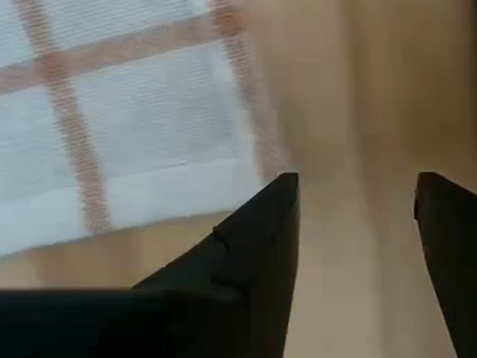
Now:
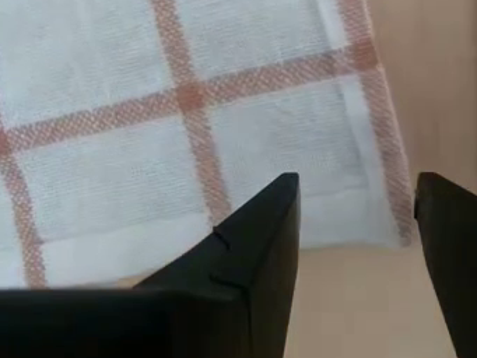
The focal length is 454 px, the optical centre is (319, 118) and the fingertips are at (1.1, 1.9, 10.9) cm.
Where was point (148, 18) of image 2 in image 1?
out of view
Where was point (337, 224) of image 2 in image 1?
[208, 193]
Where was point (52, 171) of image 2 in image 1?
out of view
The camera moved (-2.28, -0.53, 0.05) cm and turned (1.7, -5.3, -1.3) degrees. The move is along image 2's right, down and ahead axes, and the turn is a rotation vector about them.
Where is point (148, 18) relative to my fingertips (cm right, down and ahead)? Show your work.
Match in image 1: out of view, so can't triangulate
Depth by eye ≈ 11.8 cm
Right of the camera = (x − centre x) × depth / focal length = (148 − 319) × 11.8 / 454 = -4.4 cm
Down from the camera = (y − centre y) × depth / focal length = (18 − 118) × 11.8 / 454 = -2.6 cm
From the fingertips = (right, down, depth) − fingertips = (-4.4, -2.6, 11.8) − (1.1, 1.9, 10.9) = (-5.5, -4.5, 0.9) cm
Would the fingertips close on that exact spot? no
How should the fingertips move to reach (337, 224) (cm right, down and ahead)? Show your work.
Match in image 1: (208, 193)
Lens distortion: small
Corrected for the turn = (208, 193) rotated by (-1.7, 5.3, 1.3) degrees = (249, 203)
Disparity in x = 249 − 337 = -88 px
Pixels from centre = 249 − 319 = -70 px
Depth = (focal length × move right − pixels from centre × move ahead) / disparity = (454 × (-2.28) − (-70) × 0.05) / (-88) = (-1035.12 − (-3.5)) / (-88) = -1031.62 / (-88) = 11.7 cm
Right of the camera = (x − centre x) × depth / focal length = (337 − 319) × 11.7 / 454 = 0.5 cm
Down from the camera = (y − centre y) × depth / focal length = (224 − 118) × 11.7 / 454 = 2.7 cm
From the fingertips = (right, down, depth) − fingertips = (0.5, 2.7, 11.7) − (1.1, 1.9, 10.9) = (-0.6, 0.8, 0.8) cm
Would the fingertips close on that exact spot? maybe
